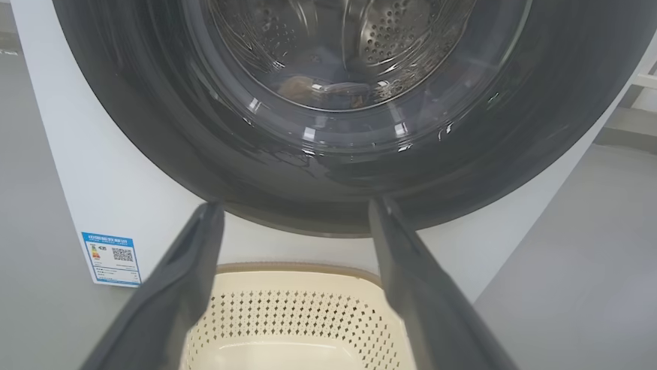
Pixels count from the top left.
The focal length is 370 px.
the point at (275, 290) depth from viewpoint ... 19.1 inches
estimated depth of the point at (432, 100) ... 13.9 inches
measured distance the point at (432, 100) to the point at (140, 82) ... 10.4 inches
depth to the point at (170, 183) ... 15.5 inches
